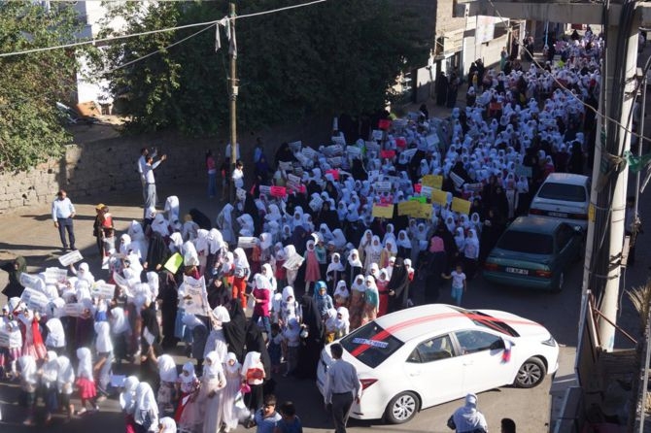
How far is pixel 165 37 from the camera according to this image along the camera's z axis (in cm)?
2094

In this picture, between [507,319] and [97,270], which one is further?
[97,270]

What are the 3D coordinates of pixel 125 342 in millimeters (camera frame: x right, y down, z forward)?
(-2775, 1749, 12500)

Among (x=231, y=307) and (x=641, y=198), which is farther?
(x=641, y=198)

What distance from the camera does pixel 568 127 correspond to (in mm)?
24422

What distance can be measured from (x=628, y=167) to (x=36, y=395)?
782 cm

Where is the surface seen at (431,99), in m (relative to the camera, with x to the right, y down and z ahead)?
(4.17, -4.59, 35.25)

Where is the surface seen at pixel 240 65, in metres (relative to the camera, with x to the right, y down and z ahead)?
(-2.15, -3.82, 22.72)

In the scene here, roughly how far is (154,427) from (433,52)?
89.1 ft

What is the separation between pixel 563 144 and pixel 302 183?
305 inches

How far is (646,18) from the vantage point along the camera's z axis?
11.2 metres

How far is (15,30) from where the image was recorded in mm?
18172

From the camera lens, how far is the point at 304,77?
2388 cm

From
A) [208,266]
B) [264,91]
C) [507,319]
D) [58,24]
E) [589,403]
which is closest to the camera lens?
[589,403]

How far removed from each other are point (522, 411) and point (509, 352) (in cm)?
75

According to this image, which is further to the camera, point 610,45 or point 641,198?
point 641,198

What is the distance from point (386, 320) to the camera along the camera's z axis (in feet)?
38.5

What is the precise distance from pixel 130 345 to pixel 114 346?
0.27m

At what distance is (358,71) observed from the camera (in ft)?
81.8

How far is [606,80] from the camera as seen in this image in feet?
35.4

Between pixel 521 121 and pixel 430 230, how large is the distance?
30.9 ft

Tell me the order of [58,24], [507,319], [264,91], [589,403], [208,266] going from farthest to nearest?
[264,91] > [58,24] > [208,266] > [507,319] > [589,403]

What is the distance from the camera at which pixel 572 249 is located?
16234 millimetres
